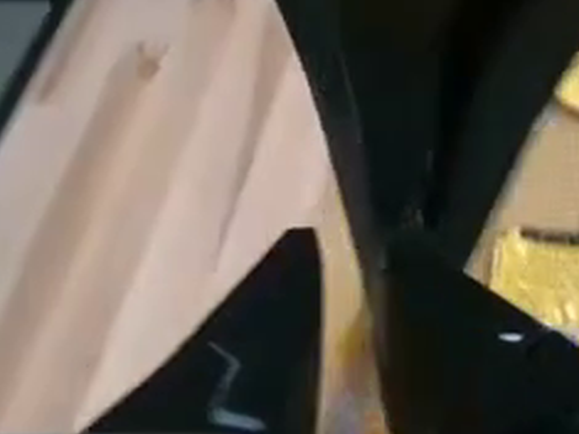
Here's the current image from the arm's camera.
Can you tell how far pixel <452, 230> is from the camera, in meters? approx. 0.138 m
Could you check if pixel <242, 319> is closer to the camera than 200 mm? yes
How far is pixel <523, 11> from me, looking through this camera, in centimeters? approx. 11.9 cm
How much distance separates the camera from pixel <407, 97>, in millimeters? approx. 127 mm
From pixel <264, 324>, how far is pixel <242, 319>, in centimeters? approx. 0.3 cm
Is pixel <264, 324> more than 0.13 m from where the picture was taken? no
